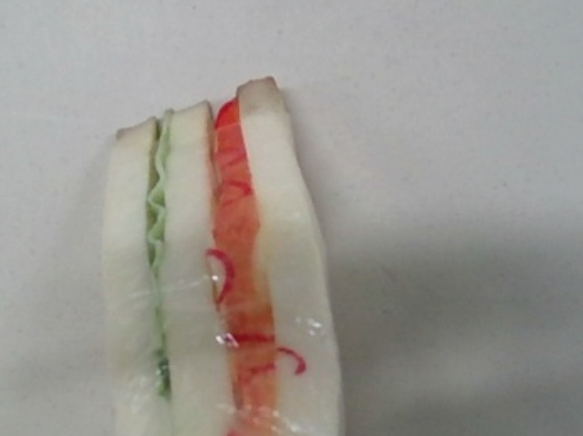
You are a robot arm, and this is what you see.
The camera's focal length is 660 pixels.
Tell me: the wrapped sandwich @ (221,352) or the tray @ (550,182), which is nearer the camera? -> wrapped sandwich
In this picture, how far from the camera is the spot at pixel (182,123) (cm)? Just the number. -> 16.7
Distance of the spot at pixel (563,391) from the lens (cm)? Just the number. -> 19.9
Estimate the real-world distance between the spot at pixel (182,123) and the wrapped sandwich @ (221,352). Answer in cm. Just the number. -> 6.6
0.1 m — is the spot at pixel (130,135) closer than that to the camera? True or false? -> False
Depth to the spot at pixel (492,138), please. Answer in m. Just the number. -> 0.193
